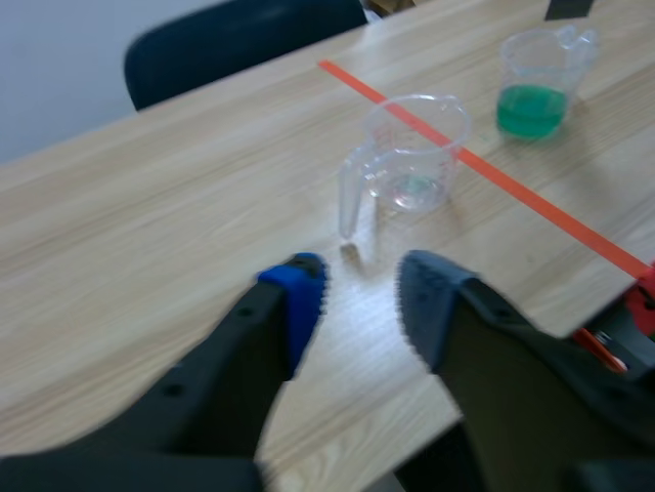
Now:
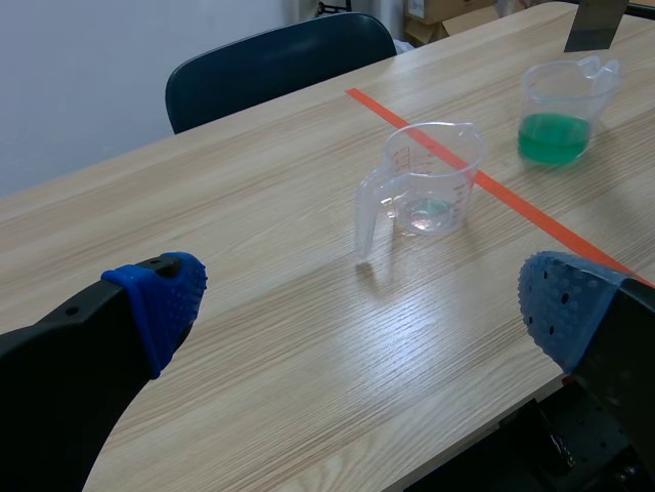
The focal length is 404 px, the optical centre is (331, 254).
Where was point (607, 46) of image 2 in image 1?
[585, 14]
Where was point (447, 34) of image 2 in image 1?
[413, 3]
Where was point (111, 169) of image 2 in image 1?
[68, 152]
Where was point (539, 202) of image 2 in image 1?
[520, 176]
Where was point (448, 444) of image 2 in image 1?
[445, 423]
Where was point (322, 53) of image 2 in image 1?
[290, 22]
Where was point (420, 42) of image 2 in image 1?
[385, 11]
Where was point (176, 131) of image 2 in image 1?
[138, 108]
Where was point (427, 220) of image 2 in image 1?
[409, 197]
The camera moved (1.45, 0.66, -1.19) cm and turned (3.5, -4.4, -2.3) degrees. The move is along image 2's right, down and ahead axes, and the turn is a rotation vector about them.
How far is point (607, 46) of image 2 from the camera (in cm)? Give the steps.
Match in image 1: (585, 14)
Lens distortion: small
With the camera's turn undone = (585, 14) rotated by (-3.5, 4.4, 2.3) degrees = (630, 46)
Disparity in x = 630 - 607 = 23 px
Pixels from centre = 630 - 331 = 299 px
Depth = (focal length * move right - pixels from centre * move ahead) / disparity = (404 * 1.45 - 299 * (-1.19)) / 23 = (585.8 - (-355.81)) / 23 = 941.61 / 23 = 40.9 cm
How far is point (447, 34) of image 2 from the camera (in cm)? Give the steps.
Match in image 1: (413, 3)
Lens distortion: small
With the camera's turn undone = (413, 3) rotated by (-3.5, 4.4, 2.3) degrees = (452, 36)
Disparity in x = 452 - 447 = 5 px, too small to triangulate
Depth ~ 212.7 cm
